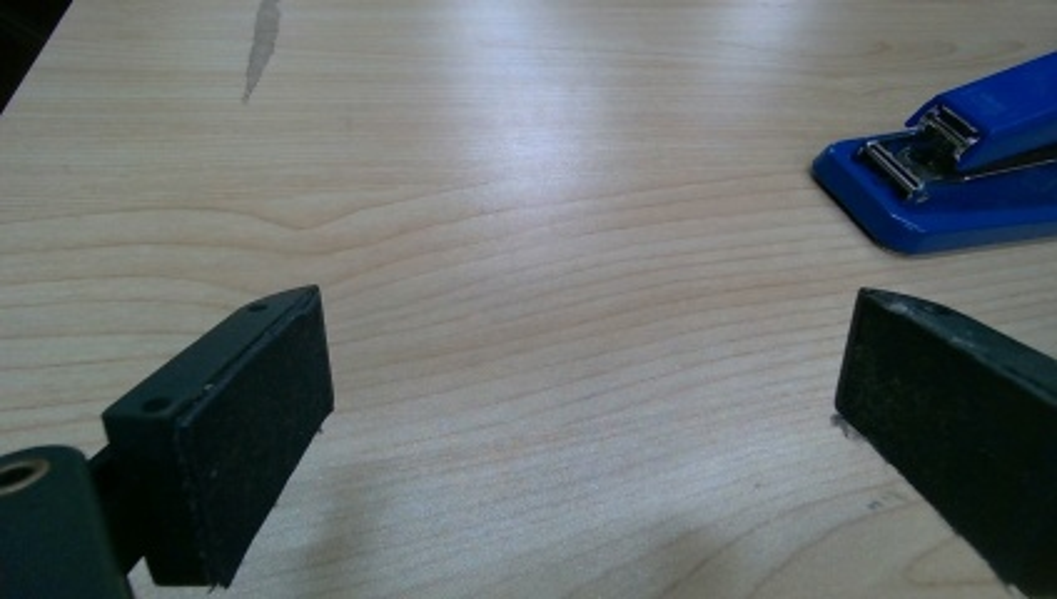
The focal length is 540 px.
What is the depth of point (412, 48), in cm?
22.3
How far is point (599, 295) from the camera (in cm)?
14.9
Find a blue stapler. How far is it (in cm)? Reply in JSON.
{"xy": [946, 185], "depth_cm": 17.6}
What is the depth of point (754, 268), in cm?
16.2
